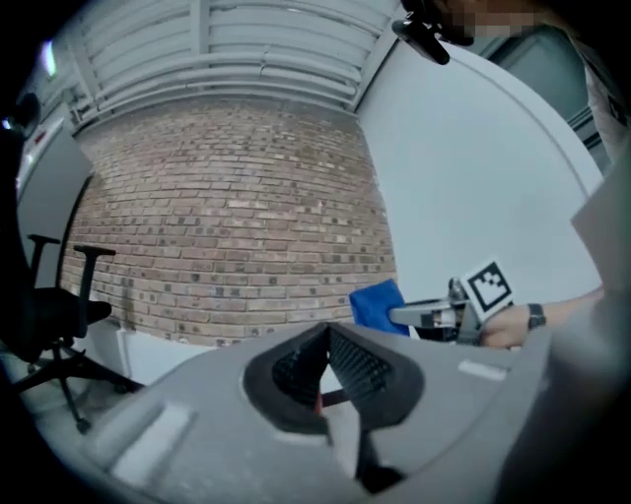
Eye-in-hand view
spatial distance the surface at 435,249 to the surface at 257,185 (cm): 104
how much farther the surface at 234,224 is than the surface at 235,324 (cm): 11
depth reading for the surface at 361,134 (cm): 125
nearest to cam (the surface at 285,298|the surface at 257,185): surface at 285,298
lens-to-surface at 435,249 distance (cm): 68
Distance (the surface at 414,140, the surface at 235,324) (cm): 148
